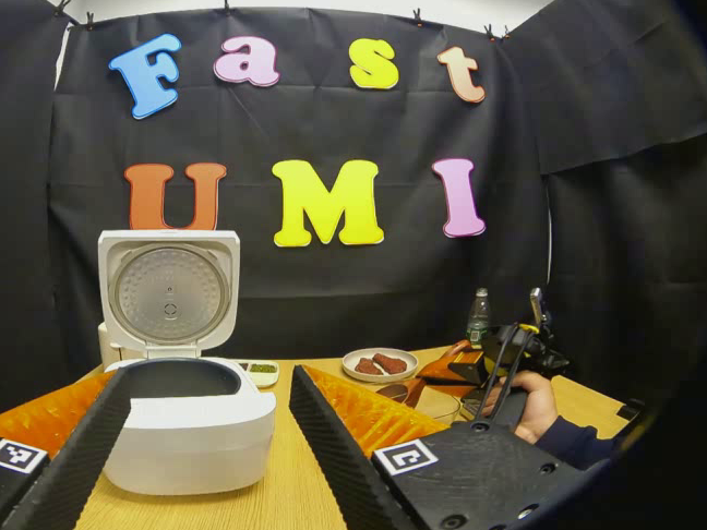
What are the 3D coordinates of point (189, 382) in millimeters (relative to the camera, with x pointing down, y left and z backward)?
(230, 249, -498)

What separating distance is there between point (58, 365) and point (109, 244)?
778mm

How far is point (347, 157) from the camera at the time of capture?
107.9 cm

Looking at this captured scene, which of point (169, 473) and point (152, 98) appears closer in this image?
point (169, 473)

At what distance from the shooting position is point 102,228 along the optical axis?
32.59 inches

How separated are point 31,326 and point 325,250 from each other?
0.94 metres

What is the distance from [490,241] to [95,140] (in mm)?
1410

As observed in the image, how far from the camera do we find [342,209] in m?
1.08

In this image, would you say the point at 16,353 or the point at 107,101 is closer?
the point at 16,353

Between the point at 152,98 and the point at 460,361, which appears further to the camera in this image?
the point at 152,98

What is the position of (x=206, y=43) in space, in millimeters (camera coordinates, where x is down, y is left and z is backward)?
(-866, 436, -882)

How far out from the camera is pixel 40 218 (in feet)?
2.29

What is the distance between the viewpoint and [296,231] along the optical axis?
1.04 m

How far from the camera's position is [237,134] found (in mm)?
966

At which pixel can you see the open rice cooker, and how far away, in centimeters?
(188, 417), 30.7 centimeters

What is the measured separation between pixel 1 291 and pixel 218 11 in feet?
4.31

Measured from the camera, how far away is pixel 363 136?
3.574 ft

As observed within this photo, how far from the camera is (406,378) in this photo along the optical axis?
82.0 cm
